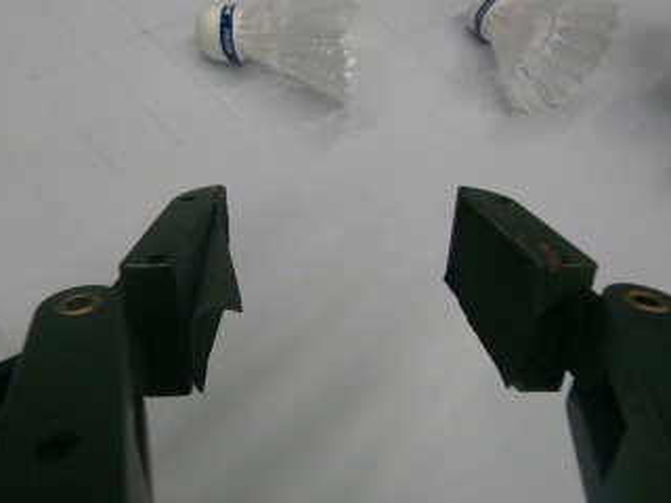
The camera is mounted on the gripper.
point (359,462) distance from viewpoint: 225 mm
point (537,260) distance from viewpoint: 83 mm
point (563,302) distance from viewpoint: 83 mm
